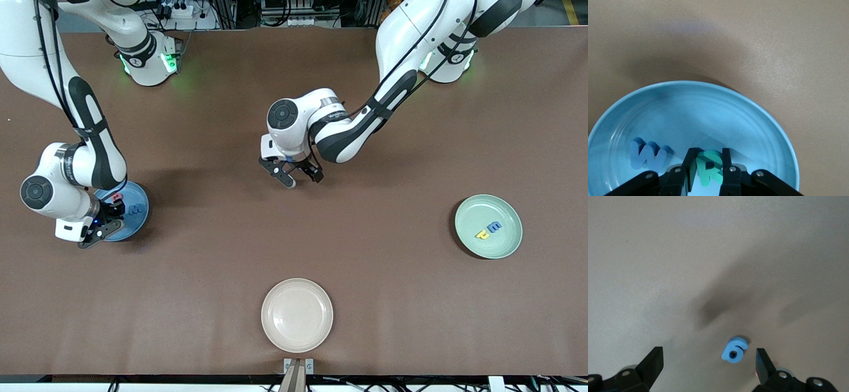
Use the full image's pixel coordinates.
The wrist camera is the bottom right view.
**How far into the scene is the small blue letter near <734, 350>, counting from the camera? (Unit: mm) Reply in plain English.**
From the viewpoint of this photo, the small blue letter near <734, 350> is 190 mm away.

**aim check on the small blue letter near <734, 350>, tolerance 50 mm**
Yes

